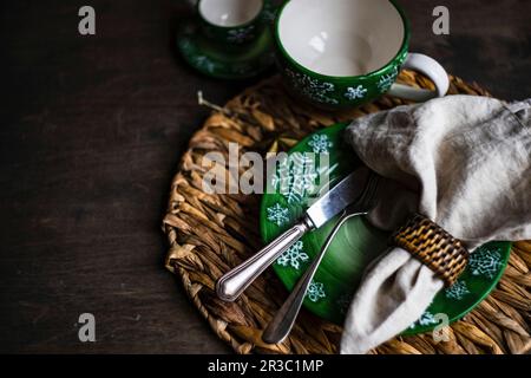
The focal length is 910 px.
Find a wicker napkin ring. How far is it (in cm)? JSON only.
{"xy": [433, 247], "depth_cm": 70.9}
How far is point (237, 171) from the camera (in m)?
0.831
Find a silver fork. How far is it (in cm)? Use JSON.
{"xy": [308, 275], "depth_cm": 72.3}
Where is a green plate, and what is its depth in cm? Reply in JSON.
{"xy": [354, 240], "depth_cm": 76.3}
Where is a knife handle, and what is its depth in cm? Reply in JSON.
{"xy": [259, 262], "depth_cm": 73.3}
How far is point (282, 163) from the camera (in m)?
0.803
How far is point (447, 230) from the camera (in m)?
0.728
